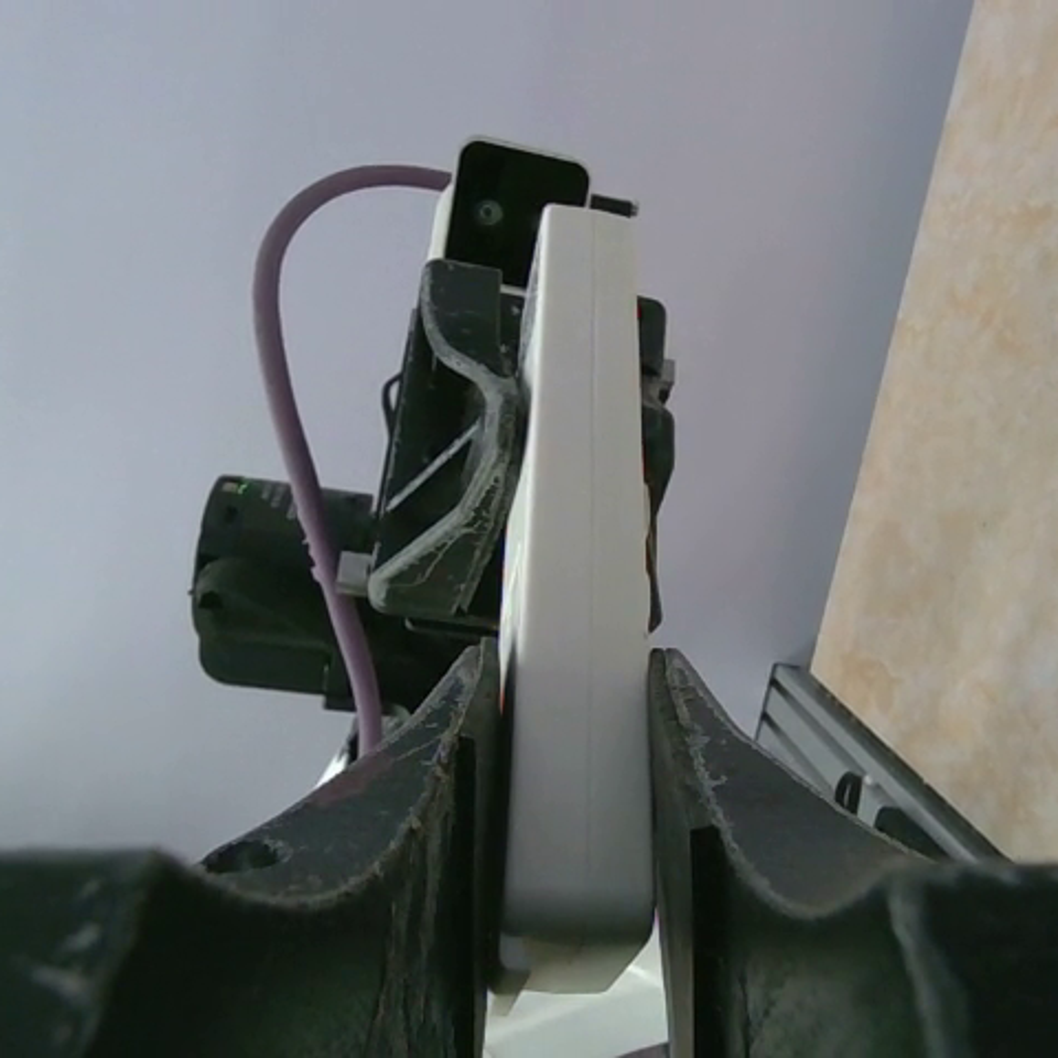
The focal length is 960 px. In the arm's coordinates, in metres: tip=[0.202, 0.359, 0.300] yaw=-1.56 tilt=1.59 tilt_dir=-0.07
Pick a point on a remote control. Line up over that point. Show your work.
Remote control: at (576, 530)
Going straight down, the gripper lands: right of the picture
Offset right in the picture ≈ 0.014 m (measured parallel to the ground, though from here the point appears left of the landing spot)
Offset up in the picture ≈ 0.015 m
Picture right, in the arm's axes = (cos(yaw), sin(yaw)) = (cos(-1.56), sin(-1.56)) = (0.011, -1.000)
Picture up, in the arm's axes = (-sin(yaw), cos(yaw)) = (1.000, 0.011)
Move = offset right × picture right + offset up × picture up = 0.014 × (0.011, -1.000) + 0.015 × (1.000, 0.011) = (0.015, -0.014) m
New position = tip + move = (0.202, 0.359) + (0.015, -0.014) = (0.217, 0.345) m
Distance to move = √(0.015² + (-0.014)²) = 0.021 m
Already lined up (within 0.02 m)? 0.021 ≥ 0.02, so no
